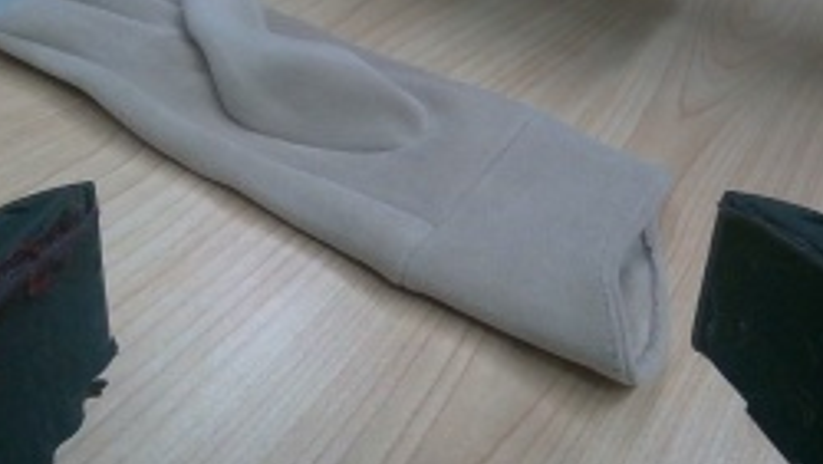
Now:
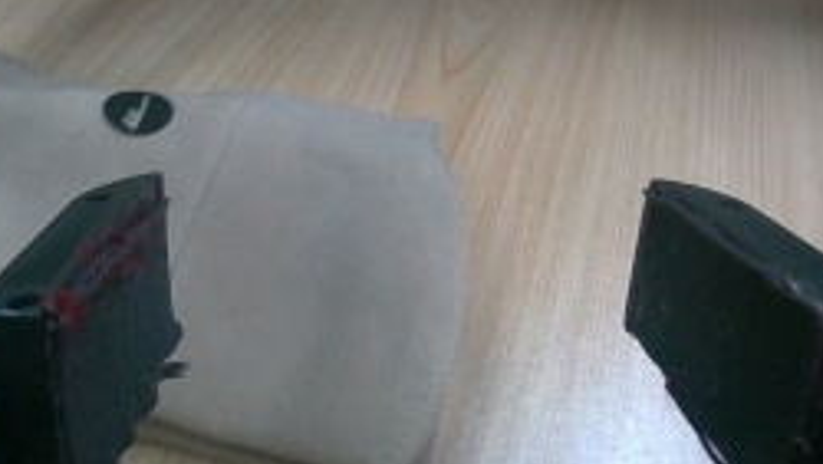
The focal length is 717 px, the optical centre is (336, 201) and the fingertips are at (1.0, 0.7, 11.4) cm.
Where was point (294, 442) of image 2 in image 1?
[535, 330]
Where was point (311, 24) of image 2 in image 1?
[565, 55]
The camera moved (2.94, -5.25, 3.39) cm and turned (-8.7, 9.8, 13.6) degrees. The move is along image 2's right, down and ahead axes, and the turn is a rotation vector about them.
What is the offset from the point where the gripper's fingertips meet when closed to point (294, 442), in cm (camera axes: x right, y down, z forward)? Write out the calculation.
In image 1: (535, 330)
Lens distortion: small
With the camera's turn undone = (535, 330) rotated by (8.7, -9.8, -13.6) degrees = (418, 184)
Parallax in y = 184 − 442 = -258 px
Pixels from centre = 184 − 201 = -17 px
Depth = (focal length × move down − pixels from centre × move ahead) / parallax = (717 × (-5.25) − (-17) × 3.39) / (-258) = (-3764.25 − (-57.63)) / (-258) = -3706.62 / (-258) = 14.4 cm
Right of the camera = (x − centre x) × depth / focal length = (294 − 336) × 14.4 / 717 = -0.8 cm
Down from the camera = (y − centre y) × depth / focal length = (442 − 201) × 14.4 / 717 = 4.8 cm
From the fingertips = (right, down, depth) − fingertips = (-0.8, 4.8, 14.4) − (1.0, 0.7, 11.4) = (-1.8, 4.1, 3.0) cm
Between the fingers? no
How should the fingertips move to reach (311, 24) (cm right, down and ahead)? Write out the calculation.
In image 1: (565, 55)
Lens distortion: small
With the camera's turn undone = (565, 55) rotated by (8.7, -9.8, -13.6) degrees = (391, -92)
Parallax in y = -92 − 24 = -116 px
Pixels from centre = -92 − 201 = -293 px
Depth = (focal length × move down − pixels from centre × move ahead) / parallax = (717 × (-5.25) − (-293) × 3.39) / (-116) = (-3764.25 − (-993.27)) / (-116) = -2770.98 / (-116) = 23.9 cm
Right of the camera = (x − centre x) × depth / focal length = (311 − 336) × 23.9 / 717 = -0.8 cm
Down from the camera = (y − centre y) × depth / focal length = (24 − 201) × 23.9 / 717 = -5.9 cm
From the fingertips = (right, down, depth) − fingertips = (-0.8, -5.9, 23.9) − (1.0, 0.7, 11.4) = (-1.8, -6.6, 12.5) cm
Between the fingers? no
